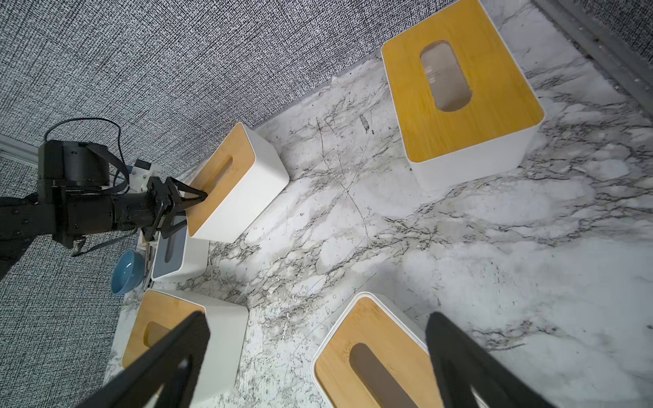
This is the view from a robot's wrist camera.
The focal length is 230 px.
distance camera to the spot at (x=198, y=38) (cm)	44.9
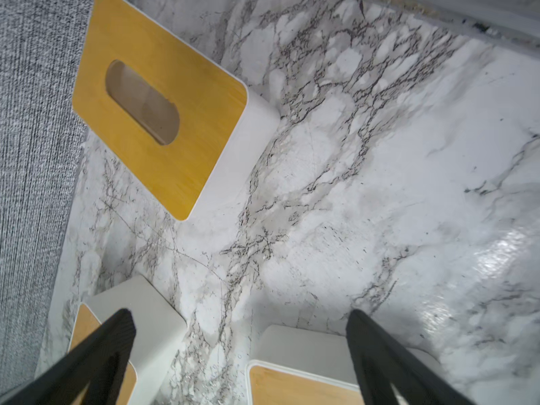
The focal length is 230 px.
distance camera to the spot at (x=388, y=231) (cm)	23.6
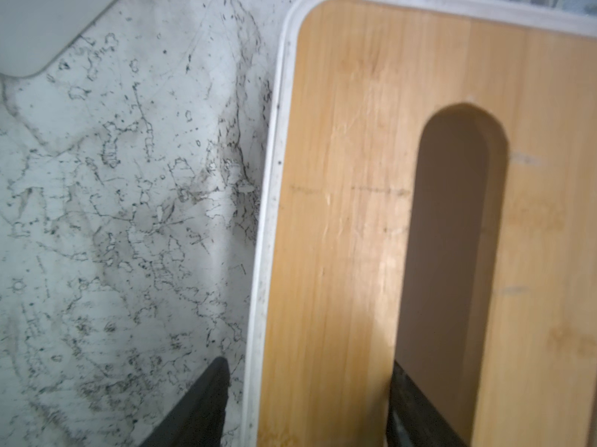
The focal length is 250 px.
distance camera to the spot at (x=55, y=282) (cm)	12.6
